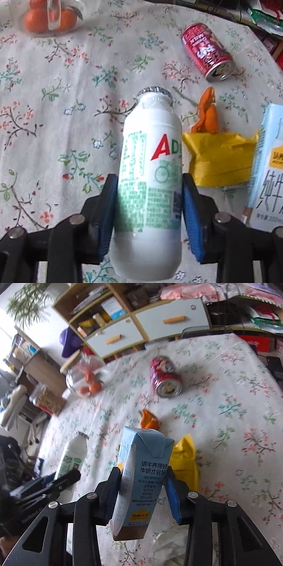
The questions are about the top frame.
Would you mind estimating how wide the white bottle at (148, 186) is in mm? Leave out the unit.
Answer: 33
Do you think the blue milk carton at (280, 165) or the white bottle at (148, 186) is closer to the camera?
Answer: white bottle
